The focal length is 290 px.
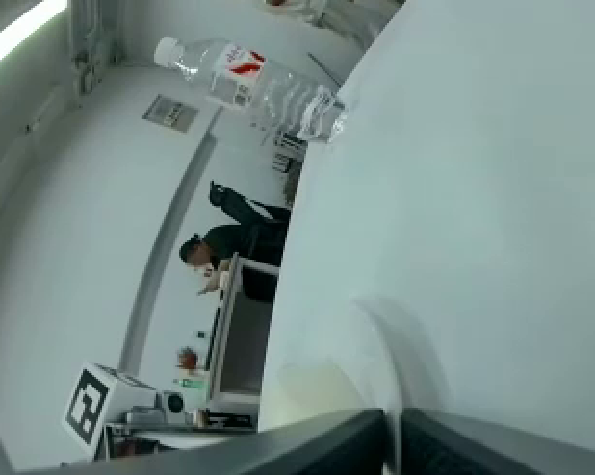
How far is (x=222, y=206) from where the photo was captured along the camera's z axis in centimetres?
253.7

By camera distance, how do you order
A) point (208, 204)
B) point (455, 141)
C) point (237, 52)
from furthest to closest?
point (208, 204), point (237, 52), point (455, 141)

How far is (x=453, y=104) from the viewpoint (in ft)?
0.462

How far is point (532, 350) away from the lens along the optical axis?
0.061m

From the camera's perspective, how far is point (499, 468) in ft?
0.156

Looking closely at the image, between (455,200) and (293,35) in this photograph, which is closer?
(455,200)

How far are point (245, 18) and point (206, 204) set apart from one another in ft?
6.572

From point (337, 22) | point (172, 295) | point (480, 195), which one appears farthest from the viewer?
point (172, 295)

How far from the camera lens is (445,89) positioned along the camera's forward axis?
153 millimetres

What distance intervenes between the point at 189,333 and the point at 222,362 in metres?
0.906

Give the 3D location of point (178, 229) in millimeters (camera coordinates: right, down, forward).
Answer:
(-1127, -82, 2825)

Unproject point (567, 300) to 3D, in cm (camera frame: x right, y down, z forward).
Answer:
(7.3, 1.6, 5.6)

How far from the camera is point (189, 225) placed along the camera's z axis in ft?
9.433

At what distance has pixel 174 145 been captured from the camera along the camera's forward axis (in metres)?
3.163

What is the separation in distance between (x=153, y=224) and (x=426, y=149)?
295.0cm

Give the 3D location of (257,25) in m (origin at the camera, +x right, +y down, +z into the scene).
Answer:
(-0.546, -2.250, 2.919)

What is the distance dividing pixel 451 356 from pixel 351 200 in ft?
0.544

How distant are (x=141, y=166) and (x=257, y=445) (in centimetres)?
335.5

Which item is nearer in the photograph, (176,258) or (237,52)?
(237,52)

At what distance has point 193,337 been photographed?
2.459 metres

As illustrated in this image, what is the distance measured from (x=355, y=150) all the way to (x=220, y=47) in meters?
0.190

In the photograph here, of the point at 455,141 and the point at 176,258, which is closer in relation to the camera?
the point at 455,141

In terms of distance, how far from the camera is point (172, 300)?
253.6cm
